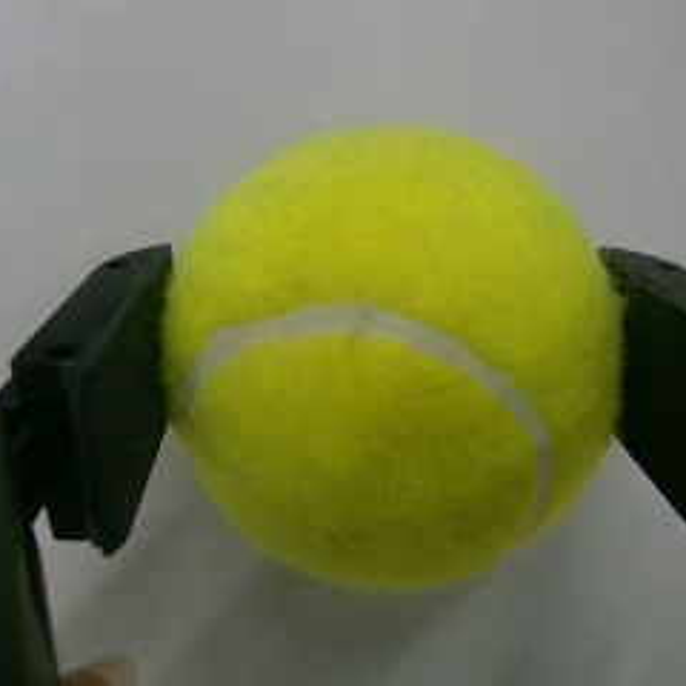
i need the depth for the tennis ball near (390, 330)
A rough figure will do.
7 cm
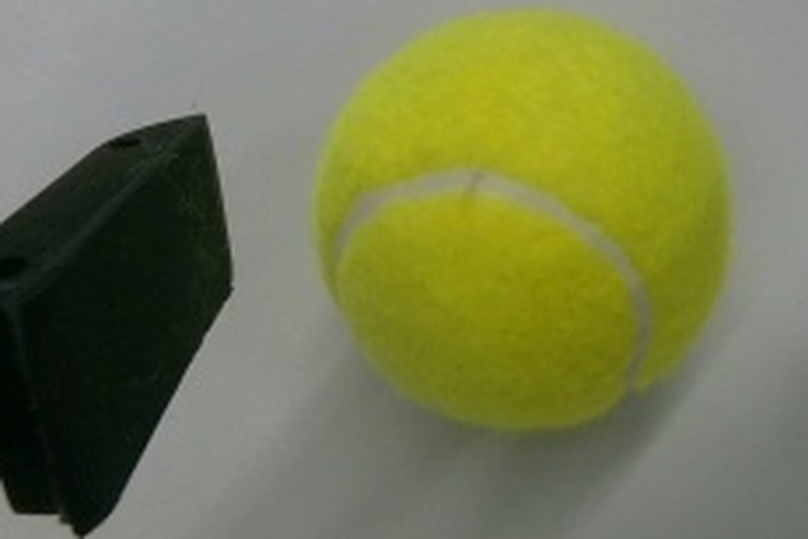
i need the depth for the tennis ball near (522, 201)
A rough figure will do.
10 cm
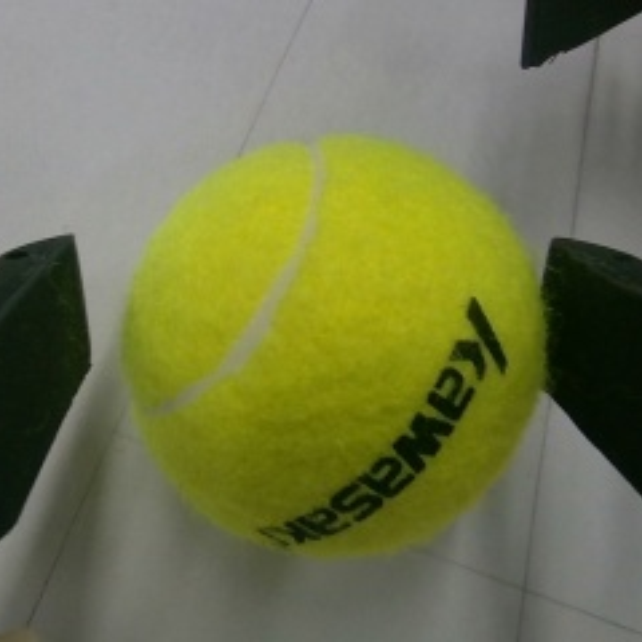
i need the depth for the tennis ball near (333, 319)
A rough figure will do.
7 cm
